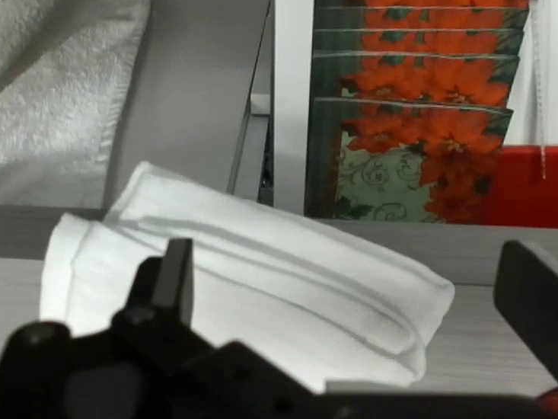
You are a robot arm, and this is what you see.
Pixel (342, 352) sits 24 centimetres from the camera.
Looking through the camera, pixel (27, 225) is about 25 centimetres away.
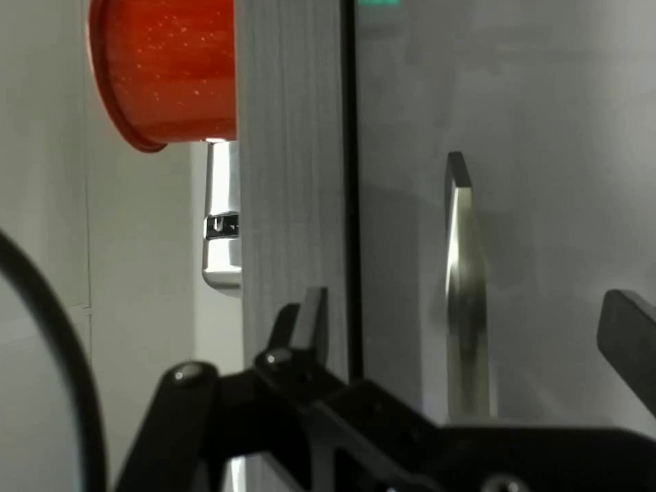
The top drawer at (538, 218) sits 19 centimetres from the camera.
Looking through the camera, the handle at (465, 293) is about 17 centimetres away.
